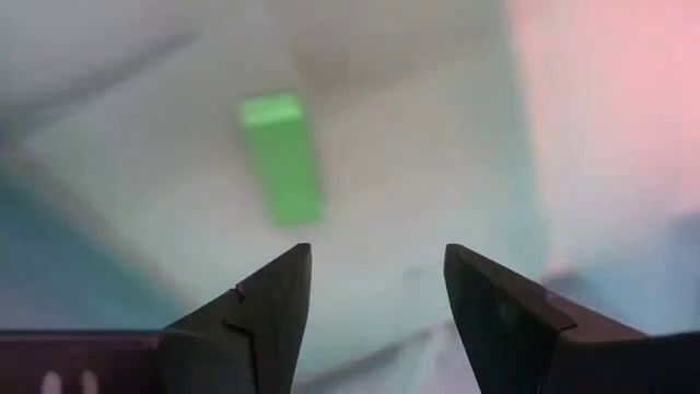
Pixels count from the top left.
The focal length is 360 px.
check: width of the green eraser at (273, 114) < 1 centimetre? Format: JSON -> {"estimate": false}
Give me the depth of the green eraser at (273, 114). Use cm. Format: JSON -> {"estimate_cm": 12.7}
